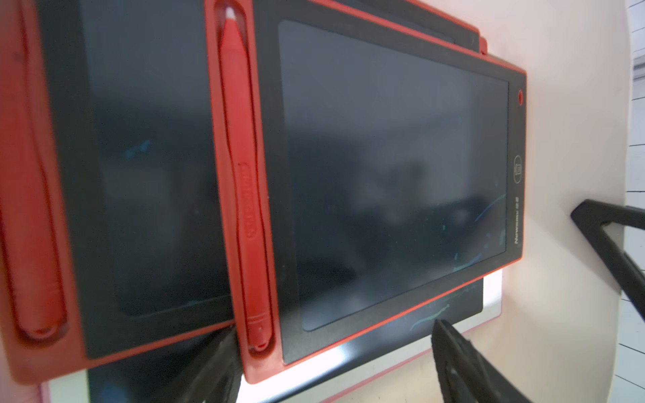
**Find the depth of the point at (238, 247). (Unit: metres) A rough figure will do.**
0.08

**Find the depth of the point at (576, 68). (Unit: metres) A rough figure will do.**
0.15

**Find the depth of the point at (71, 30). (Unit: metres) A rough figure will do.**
0.06

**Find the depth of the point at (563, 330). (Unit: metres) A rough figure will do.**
0.17

